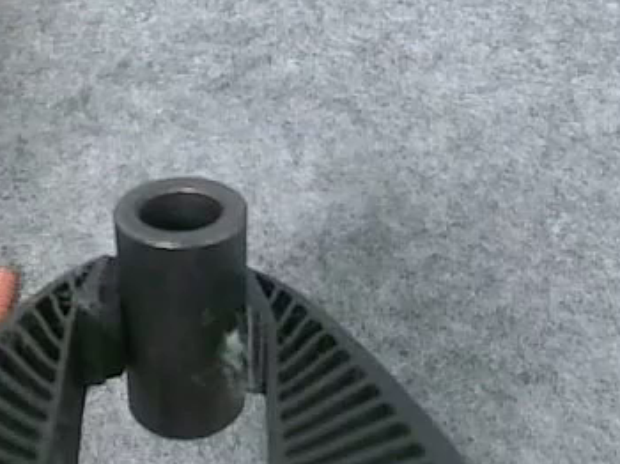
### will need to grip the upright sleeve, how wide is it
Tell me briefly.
About 18mm across.

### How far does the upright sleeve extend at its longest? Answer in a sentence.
I make the upright sleeve about 42mm.

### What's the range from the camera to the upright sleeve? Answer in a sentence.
I'd say 113mm.

